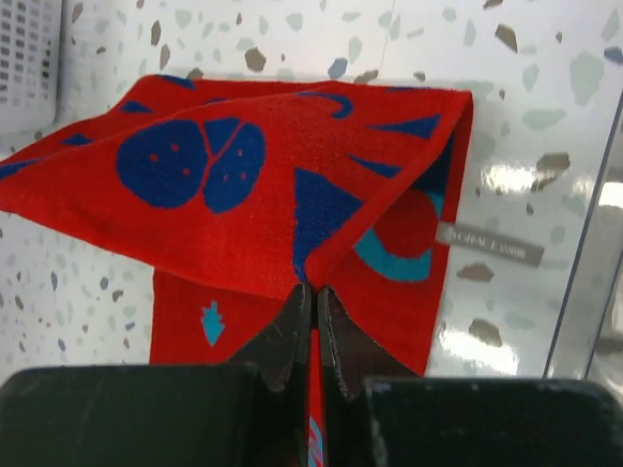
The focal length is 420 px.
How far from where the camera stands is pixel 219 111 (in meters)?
0.248

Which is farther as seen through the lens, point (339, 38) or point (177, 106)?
point (177, 106)

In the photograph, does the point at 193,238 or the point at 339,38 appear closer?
the point at 193,238

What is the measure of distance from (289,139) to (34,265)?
1.375ft

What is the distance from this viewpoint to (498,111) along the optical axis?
24.2 cm

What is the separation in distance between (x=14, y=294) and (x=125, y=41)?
1.129 ft

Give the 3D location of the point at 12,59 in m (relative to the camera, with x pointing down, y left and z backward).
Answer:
(-0.155, 0.266, -0.379)

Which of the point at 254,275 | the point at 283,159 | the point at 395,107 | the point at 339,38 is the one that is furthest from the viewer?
the point at 339,38

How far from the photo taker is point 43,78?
1.353ft

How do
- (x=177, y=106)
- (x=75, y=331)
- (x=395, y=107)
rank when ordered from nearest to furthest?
(x=395, y=107), (x=177, y=106), (x=75, y=331)

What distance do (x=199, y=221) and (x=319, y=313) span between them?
0.126 metres

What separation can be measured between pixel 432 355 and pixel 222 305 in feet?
0.576

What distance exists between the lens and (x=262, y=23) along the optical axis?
31.5cm

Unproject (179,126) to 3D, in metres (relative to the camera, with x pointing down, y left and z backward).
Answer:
(-0.063, 0.078, -0.251)

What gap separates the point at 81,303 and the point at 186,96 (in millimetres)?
269

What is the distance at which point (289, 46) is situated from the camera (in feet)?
1.003

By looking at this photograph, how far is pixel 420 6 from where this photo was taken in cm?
25.9

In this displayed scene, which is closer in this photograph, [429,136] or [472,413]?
[472,413]

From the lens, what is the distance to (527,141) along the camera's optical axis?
236 mm

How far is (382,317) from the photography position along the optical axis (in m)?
0.280

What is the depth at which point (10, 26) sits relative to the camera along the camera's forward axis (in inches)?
14.63

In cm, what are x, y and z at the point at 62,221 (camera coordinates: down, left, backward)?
(-0.7, 14.0, -23.8)

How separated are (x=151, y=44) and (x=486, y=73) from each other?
11.16 inches
